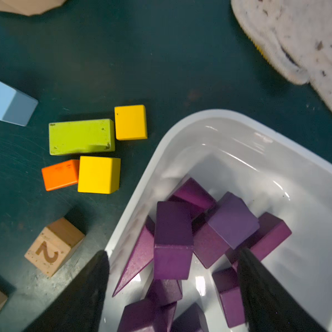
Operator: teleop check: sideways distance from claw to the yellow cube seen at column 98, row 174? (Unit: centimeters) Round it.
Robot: left by 6 cm
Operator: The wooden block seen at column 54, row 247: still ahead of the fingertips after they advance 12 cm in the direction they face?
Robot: no
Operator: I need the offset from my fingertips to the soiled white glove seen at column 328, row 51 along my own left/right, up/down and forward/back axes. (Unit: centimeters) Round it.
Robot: right by 17 cm, up by 9 cm and forward by 16 cm
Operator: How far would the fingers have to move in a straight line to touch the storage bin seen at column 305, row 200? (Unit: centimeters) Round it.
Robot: 16 cm
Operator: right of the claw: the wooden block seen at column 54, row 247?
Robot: no
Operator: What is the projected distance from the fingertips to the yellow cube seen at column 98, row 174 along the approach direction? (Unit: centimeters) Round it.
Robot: 8 cm
